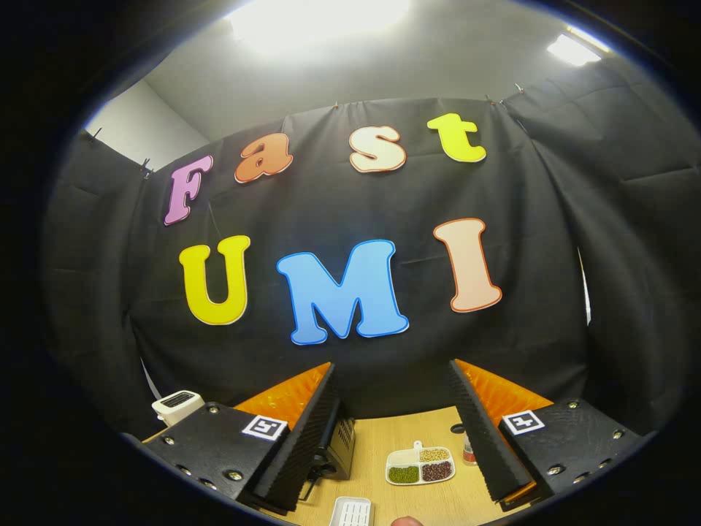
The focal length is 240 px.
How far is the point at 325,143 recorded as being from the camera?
0.745 meters

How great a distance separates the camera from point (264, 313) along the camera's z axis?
0.676 meters

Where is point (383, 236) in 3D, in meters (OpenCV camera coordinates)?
(0.095, -0.088, 0.666)

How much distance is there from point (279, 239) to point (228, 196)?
30.2 centimetres

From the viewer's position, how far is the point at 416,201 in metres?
0.661

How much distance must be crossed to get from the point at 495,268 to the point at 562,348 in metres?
0.422

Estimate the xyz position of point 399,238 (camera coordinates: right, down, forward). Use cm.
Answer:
(14.1, -8.0, 65.9)

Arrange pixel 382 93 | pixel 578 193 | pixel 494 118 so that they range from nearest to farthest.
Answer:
pixel 578 193 → pixel 494 118 → pixel 382 93

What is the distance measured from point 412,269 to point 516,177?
0.523 meters

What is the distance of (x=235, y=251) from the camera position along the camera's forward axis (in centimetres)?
71.0

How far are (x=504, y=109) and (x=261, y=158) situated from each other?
1.045m

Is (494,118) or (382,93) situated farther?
(382,93)

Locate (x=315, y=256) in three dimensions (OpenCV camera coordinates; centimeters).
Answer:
(-10.4, -2.3, 68.1)

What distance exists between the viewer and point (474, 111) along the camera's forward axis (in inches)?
27.37

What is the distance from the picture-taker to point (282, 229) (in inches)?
27.75

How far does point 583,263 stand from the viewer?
0.457m

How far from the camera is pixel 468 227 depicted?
24.54 inches

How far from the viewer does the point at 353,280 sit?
658 mm

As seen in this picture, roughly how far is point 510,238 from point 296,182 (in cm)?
71.4

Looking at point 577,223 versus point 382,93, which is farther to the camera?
point 382,93

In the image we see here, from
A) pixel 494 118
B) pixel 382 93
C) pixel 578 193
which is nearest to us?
pixel 578 193

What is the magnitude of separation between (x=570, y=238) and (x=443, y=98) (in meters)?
0.839
